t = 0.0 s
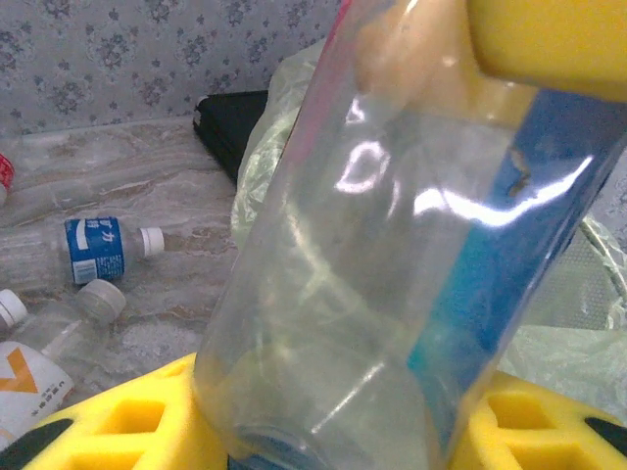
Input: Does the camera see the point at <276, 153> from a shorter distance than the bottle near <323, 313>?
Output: Nope.
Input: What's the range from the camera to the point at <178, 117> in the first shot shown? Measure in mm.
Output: 612
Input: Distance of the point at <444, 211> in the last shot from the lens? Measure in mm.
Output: 64
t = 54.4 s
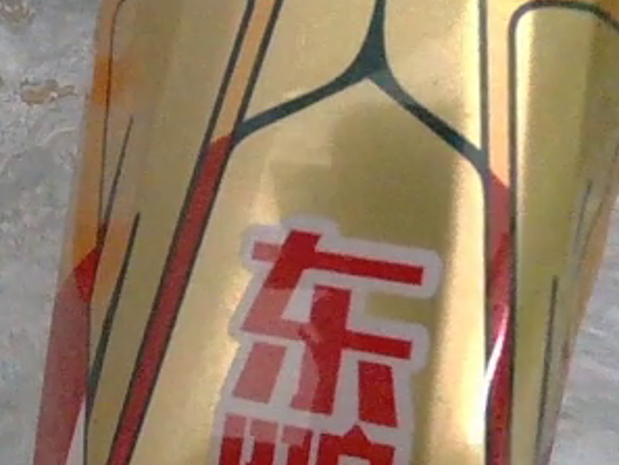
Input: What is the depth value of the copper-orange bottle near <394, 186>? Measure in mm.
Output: 75
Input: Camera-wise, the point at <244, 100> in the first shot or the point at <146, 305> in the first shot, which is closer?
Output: point at <146, 305> in the first shot
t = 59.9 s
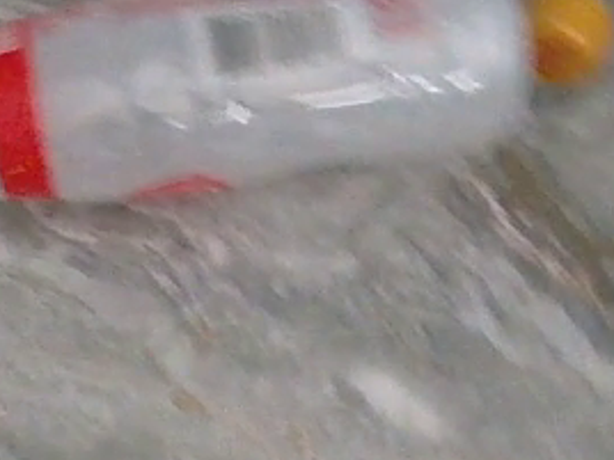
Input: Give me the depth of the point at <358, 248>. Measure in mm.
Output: 283
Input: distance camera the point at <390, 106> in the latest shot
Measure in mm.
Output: 233
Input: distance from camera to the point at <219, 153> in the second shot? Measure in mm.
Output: 76
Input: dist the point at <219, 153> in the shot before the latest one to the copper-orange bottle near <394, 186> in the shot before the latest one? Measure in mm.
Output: 16
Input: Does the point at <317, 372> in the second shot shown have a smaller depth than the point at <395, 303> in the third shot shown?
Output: Yep.
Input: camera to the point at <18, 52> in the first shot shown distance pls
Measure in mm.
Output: 425
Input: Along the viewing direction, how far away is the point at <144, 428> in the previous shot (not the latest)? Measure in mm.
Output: 76
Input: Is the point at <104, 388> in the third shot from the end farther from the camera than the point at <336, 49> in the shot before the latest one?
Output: Yep.
